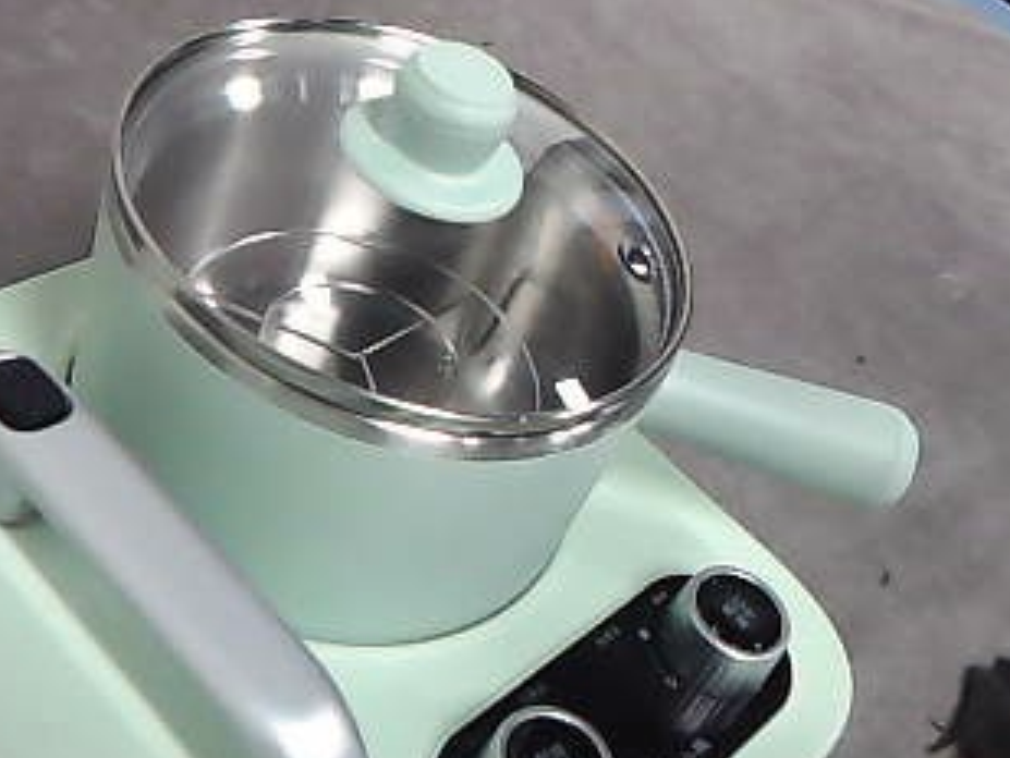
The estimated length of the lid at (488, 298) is 15.2 cm.
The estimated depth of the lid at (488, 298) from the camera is 38.7 cm.
